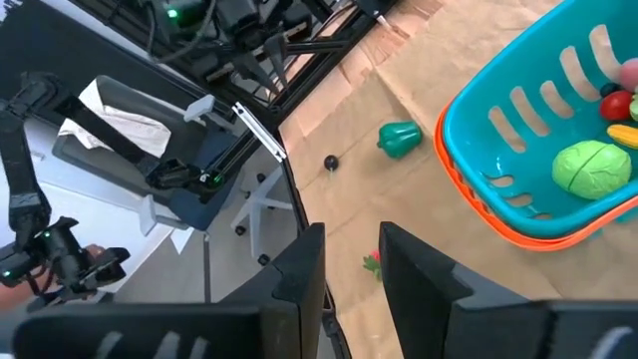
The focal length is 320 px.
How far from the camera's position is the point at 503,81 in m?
0.308

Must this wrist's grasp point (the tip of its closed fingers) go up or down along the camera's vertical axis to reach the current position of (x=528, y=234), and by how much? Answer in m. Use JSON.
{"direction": "down", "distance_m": 0.022}

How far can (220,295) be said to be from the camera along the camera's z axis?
2.132 metres

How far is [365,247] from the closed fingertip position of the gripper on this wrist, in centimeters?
33.5

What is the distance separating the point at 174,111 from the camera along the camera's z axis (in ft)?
5.810

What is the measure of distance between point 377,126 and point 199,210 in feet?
4.285

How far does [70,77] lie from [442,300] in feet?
11.226

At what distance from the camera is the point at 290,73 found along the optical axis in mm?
783

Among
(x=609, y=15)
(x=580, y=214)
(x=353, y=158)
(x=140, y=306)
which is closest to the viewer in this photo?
(x=140, y=306)

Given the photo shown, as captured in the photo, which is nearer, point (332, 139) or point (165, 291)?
point (332, 139)

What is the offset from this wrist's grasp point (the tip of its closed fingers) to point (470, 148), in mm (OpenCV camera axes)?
(133, -50, 213)

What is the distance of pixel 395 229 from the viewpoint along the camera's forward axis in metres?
0.098

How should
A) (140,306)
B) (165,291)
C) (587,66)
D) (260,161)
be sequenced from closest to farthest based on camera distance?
(140,306) → (587,66) → (260,161) → (165,291)

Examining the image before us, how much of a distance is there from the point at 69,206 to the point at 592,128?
3.297m

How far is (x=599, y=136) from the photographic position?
30.3cm

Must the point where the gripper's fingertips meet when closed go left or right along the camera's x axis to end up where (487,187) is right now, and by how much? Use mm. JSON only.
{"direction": "right", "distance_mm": 122}

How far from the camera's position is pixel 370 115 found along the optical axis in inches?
21.37

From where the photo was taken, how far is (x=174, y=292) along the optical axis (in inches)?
101.68

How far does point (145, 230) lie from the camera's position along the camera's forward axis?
153.3 cm

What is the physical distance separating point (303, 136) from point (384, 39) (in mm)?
239

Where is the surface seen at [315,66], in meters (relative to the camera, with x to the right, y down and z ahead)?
(-0.023, -0.249, 0.716)

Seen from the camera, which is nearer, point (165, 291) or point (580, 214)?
point (580, 214)

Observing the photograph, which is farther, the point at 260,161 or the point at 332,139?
the point at 260,161

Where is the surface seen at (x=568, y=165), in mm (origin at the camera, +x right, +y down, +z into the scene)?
(209, -12, 277)

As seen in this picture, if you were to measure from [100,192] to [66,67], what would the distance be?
1.063 meters

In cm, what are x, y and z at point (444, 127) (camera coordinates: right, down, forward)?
(11.5, -5.1, 31.6)

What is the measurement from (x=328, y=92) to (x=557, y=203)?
0.466m
